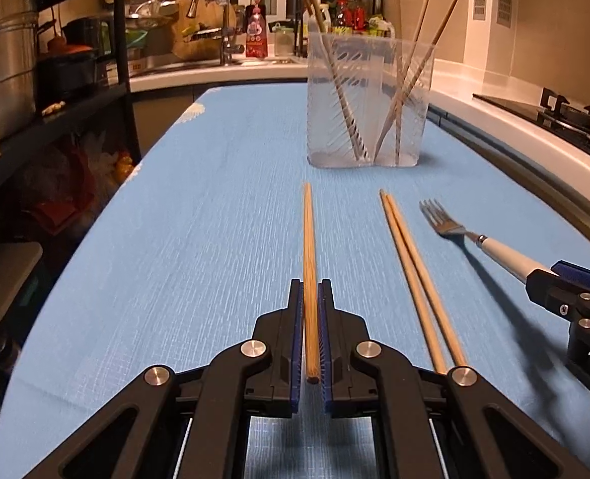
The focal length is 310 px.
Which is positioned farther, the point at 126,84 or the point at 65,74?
the point at 126,84

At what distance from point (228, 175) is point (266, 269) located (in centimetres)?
15.8

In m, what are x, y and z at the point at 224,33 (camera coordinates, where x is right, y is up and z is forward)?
(-0.310, 0.853, 1.070)

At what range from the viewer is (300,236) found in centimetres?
24.3

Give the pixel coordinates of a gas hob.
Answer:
[578, 114]

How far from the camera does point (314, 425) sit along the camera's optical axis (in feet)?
0.409

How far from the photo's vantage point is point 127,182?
1.047 feet

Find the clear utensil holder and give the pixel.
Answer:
[369,99]

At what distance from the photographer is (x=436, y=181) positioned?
0.323 m

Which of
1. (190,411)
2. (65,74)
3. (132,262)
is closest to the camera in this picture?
(190,411)

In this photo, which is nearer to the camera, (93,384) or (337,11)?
(93,384)

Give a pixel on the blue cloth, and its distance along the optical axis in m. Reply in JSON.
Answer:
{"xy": [210, 235], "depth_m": 0.243}

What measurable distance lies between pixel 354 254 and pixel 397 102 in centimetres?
20.0

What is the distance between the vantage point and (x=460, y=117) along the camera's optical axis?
0.507 metres

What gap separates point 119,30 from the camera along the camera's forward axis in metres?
0.643

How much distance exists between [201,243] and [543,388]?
256mm

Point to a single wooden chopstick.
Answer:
[308, 245]

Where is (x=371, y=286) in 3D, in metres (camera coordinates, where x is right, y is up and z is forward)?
(0.050, -0.031, 0.199)

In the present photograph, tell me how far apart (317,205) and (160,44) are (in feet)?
4.499

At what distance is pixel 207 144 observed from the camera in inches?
16.23

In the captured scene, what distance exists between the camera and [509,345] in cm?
14.7
